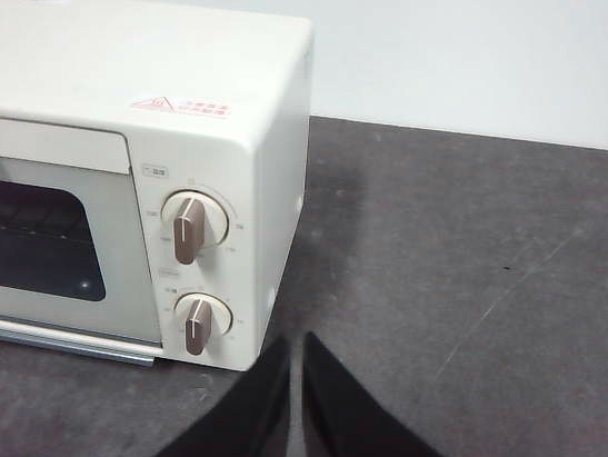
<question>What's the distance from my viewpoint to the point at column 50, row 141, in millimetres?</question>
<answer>Around 253 mm.</answer>
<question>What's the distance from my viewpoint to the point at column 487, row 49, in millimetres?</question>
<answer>Around 651 mm.</answer>
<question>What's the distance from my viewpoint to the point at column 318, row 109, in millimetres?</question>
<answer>Around 734 mm.</answer>
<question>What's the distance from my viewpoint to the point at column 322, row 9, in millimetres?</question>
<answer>Around 651 mm.</answer>
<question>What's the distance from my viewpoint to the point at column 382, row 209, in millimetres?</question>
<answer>Around 554 mm.</answer>
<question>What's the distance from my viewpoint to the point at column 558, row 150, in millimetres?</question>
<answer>Around 693 mm.</answer>
